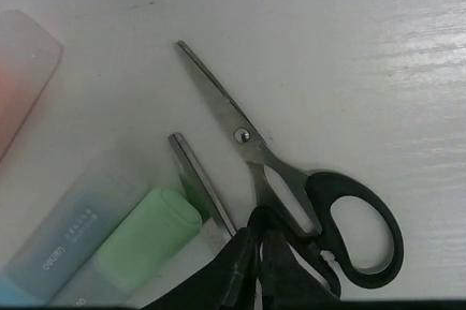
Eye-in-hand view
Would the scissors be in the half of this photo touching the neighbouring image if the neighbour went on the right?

yes

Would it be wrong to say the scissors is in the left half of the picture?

yes

